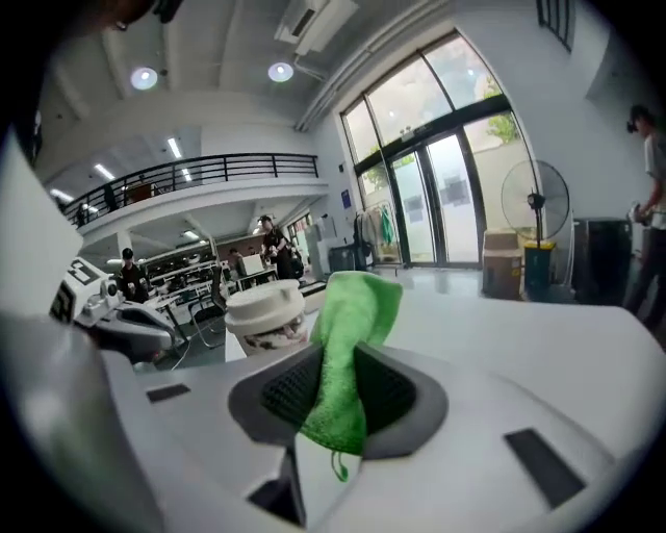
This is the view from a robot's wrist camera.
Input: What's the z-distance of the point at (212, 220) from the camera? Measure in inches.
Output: Around 160.9 in.
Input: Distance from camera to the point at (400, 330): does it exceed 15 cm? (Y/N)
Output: Y.
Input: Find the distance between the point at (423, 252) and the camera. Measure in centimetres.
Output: Around 308.8 cm.
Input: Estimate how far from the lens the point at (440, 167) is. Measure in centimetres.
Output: Around 229.0 cm.
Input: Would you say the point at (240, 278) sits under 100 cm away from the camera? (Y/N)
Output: N.
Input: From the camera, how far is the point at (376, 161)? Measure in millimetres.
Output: Around 3246 mm.
